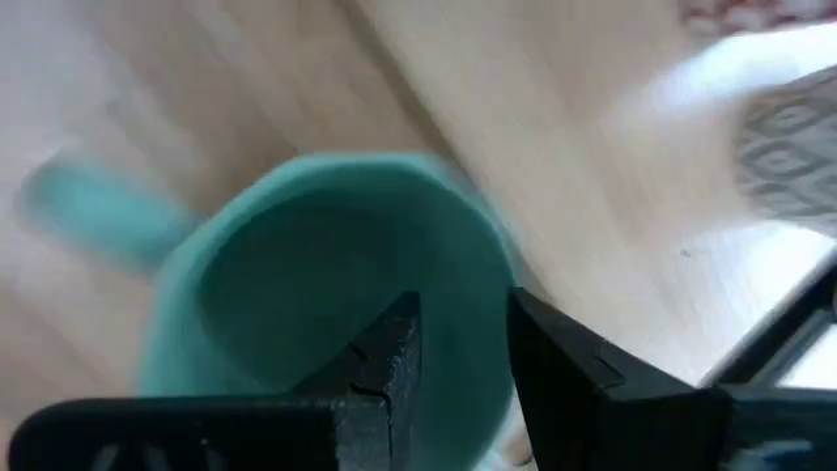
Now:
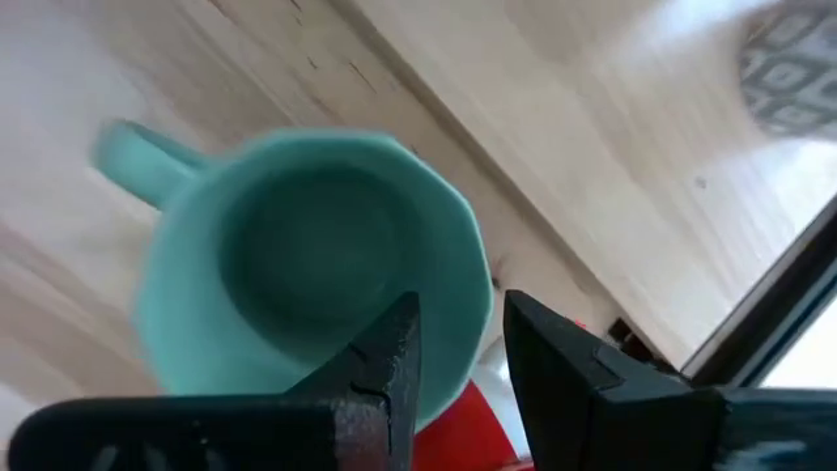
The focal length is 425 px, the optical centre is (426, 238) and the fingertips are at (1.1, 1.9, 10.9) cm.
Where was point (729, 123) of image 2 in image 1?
[720, 198]
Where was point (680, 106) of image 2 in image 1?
[678, 175]
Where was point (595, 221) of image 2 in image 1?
[585, 285]
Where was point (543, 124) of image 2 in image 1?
[546, 177]
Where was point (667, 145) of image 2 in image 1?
[661, 213]
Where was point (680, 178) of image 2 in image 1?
[668, 249]
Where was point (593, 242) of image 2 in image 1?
[579, 305]
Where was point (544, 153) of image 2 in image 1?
[544, 208]
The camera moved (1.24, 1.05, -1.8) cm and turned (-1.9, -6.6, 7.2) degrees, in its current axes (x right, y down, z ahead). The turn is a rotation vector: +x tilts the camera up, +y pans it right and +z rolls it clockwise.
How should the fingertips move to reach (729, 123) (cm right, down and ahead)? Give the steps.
Same point in image 1: (720, 198)
Lens distortion: small
With the camera's turn undone = (720, 198) rotated by (1.9, 6.6, -7.2) degrees = (791, 136)
Disparity in x = 791 - 729 = 62 px
Pixels from centre = 791 - 426 = 365 px
Depth = (focal length * move right - pixels from centre * move ahead) / disparity = (425 * 1.24 - 365 * (-1.8)) / 62 = (527 - (-657)) / 62 = 1184 / 62 = 19.1 cm
Right of the camera ~ 13.8 cm
Down from the camera ~ -5.2 cm
Offset = (right, down, depth) - fingertips = (13.8, -5.2, 19.1) - (1.1, 1.9, 10.9) = (12.7, -7.1, 8.2) cm
Is that point where the fingertips would close? no
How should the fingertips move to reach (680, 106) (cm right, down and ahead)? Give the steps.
Same point in image 1: (678, 175)
Lens distortion: small
With the camera's turn undone = (678, 175) rotated by (1.9, 6.6, -7.2) degrees = (739, 118)
Disparity in x = 739 - 680 = 59 px
Pixels from centre = 739 - 426 = 313 px
Depth = (focal length * move right - pixels from centre * move ahead) / disparity = (425 * 1.24 - 313 * (-1.8)) / 59 = (527 - (-563.4)) / 59 = 1090.4 / 59 = 18.5 cm
Right of the camera ~ 11.2 cm
Down from the camera ~ -5.8 cm
Offset = (right, down, depth) - fingertips = (11.2, -5.8, 18.5) - (1.1, 1.9, 10.9) = (10.1, -7.7, 7.6) cm
Is that point where the fingertips would close? no
